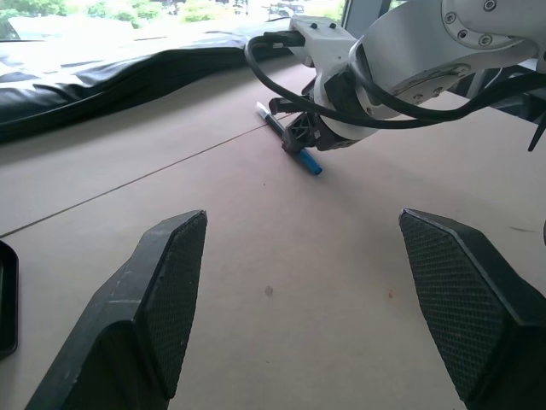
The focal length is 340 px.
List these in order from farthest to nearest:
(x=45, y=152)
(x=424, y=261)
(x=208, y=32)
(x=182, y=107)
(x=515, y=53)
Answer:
(x=208, y=32) > (x=182, y=107) > (x=45, y=152) > (x=515, y=53) > (x=424, y=261)

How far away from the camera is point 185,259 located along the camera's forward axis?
0.08 m

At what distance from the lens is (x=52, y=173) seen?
0.921ft

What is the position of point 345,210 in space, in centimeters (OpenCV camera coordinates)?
(6.1, 0.5, 28.6)

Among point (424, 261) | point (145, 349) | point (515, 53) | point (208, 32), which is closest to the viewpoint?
point (145, 349)

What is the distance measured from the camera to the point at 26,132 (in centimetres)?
31.9

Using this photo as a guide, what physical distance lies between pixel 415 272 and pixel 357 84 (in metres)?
0.18

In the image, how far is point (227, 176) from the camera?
12.10 inches

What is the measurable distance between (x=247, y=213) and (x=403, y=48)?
0.16 m

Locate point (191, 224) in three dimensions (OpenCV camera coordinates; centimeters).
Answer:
(-2.1, 0.5, 8.6)

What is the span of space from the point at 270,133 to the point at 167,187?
14.8cm

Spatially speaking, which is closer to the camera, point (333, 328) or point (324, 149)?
point (333, 328)

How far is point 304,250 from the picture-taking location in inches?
9.58

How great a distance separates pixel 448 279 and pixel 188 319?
0.06 m

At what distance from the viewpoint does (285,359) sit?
178 millimetres

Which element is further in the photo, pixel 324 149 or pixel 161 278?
pixel 324 149

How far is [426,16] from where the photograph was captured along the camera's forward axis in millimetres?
194

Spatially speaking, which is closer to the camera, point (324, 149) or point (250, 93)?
point (324, 149)

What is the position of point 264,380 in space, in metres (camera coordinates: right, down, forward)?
(-0.004, 0.087, 0.166)

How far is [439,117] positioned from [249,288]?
15.7cm

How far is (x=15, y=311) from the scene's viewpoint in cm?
17.9

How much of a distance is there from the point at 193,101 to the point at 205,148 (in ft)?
0.39

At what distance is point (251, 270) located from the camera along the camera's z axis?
223 mm
